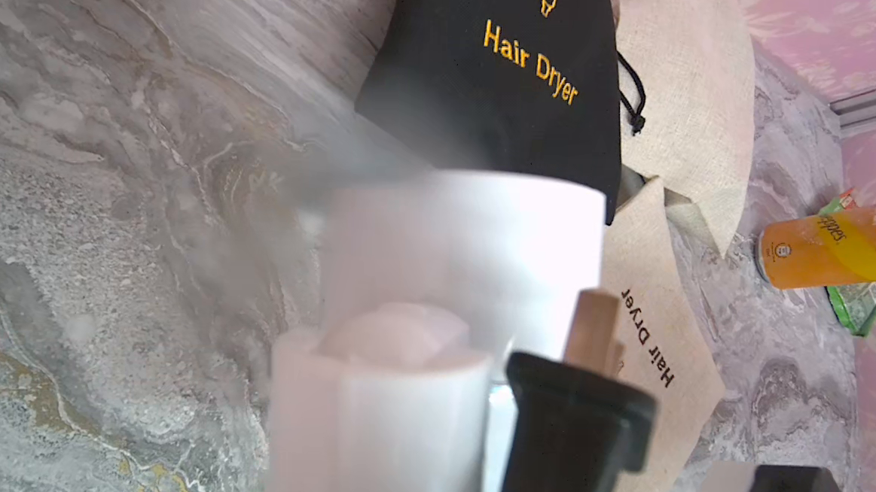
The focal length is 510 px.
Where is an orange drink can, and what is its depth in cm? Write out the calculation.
Position in the image: (854, 245)
Edges: (840, 210), (847, 283)
Apparent span = sqrt((847 - 840)**2 + (283 - 210)**2) = 73 px
Physical span ~ 6.4 cm
Distance = focal length * physical span / apparent span = 510 * 6.4 / 73 = 44.7 cm
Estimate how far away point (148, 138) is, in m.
0.251
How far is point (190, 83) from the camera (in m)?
0.264
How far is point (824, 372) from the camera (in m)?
0.581
